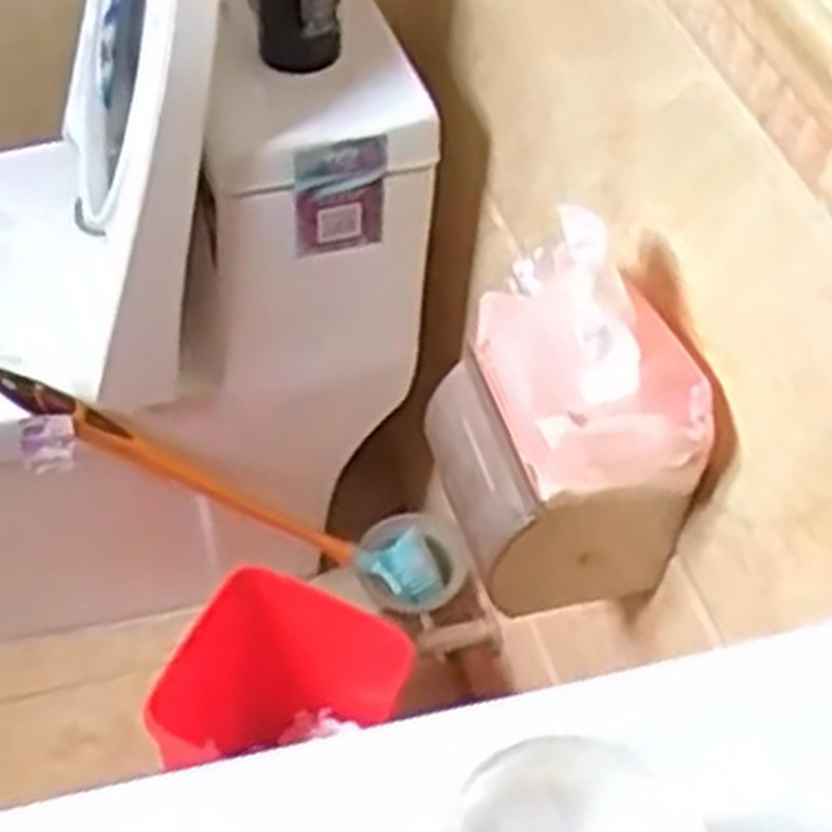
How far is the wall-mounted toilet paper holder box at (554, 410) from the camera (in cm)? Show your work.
Edges: (567, 205), (564, 608)
True size ≈ 25.1 cm
Size in pixels = √((567 - 564)² + (608 - 205)²) = 403 px
Focal length ≈ 1310 px
Depth = focal length · true size / size in pixels = 1310 · 25.1 / 403 = 81.6 cm
